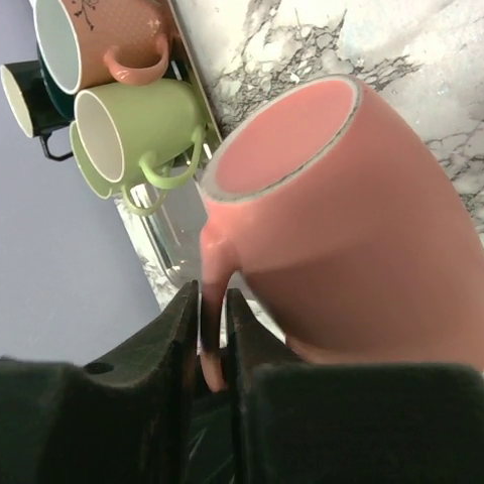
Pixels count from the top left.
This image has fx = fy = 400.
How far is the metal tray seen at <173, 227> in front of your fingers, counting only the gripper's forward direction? 0.289 m
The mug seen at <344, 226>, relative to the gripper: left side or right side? right
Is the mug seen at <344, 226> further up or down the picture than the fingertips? up
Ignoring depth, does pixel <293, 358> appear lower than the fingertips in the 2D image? yes
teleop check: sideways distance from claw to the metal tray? left: 0.070 m
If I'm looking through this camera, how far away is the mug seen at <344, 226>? 0.101 m
